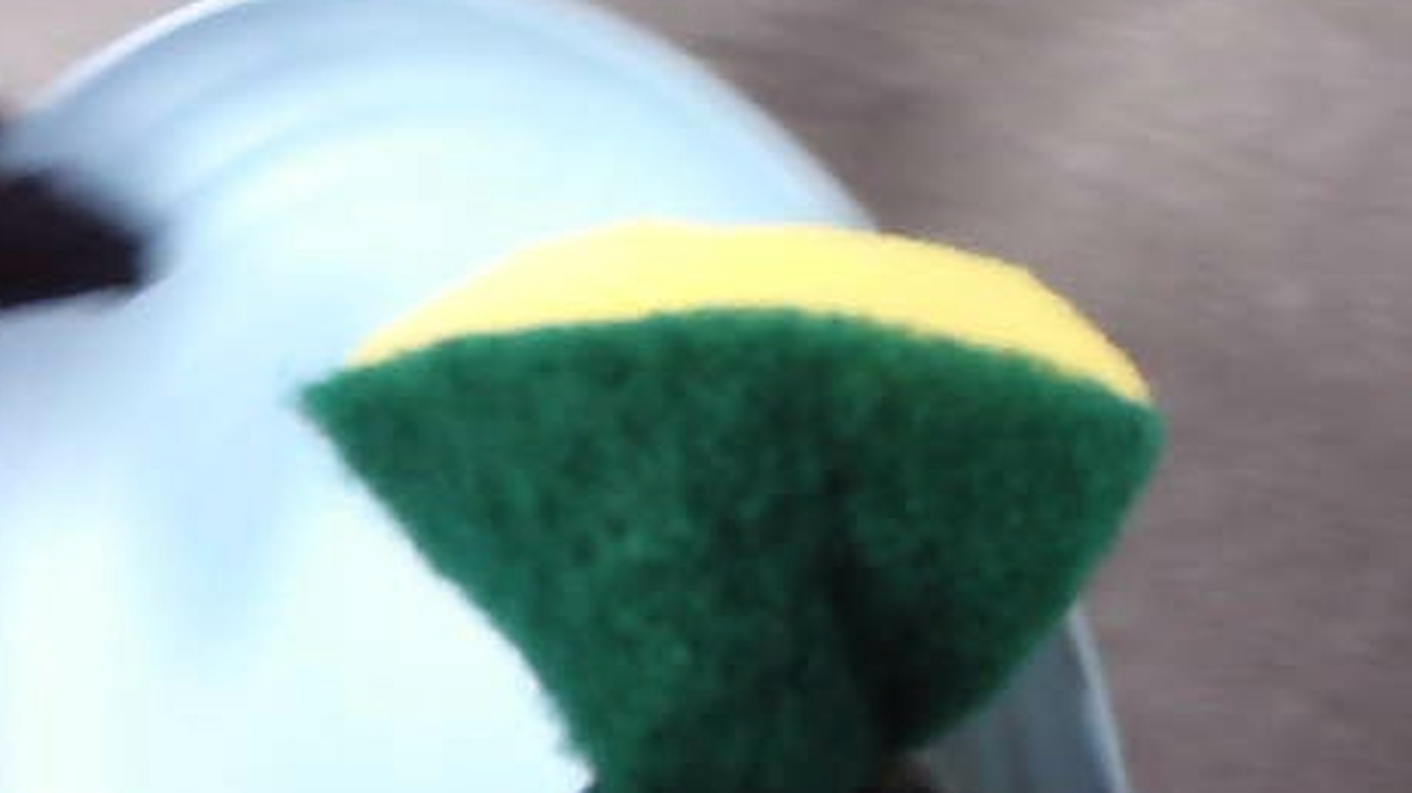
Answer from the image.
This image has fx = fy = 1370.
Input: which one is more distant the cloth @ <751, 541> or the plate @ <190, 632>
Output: It would be the plate.
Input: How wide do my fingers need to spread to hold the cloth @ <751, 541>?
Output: 4.8cm wide.
